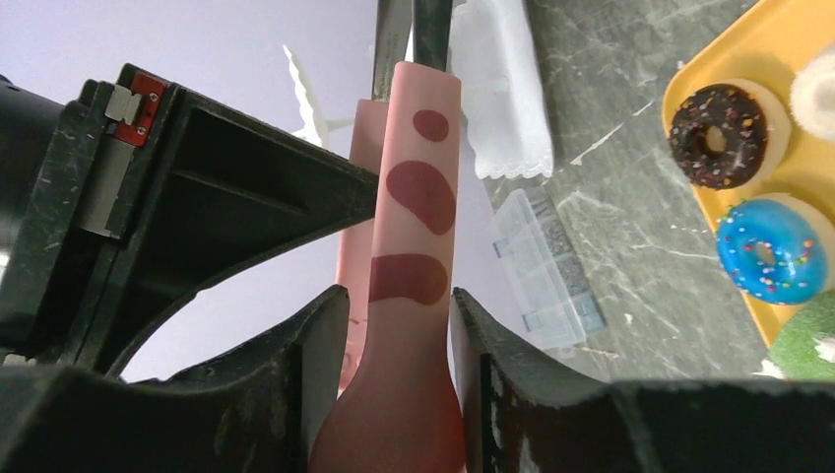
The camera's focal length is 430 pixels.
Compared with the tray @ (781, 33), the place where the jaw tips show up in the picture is lower.
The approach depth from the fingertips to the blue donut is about 7.5 centimeters.
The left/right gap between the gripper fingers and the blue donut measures 21.6 centimeters to the right.
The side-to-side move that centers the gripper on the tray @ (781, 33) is 21.0 centimeters to the right.
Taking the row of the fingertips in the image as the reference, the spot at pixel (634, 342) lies below it.
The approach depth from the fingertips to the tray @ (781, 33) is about 16.0 centimeters.
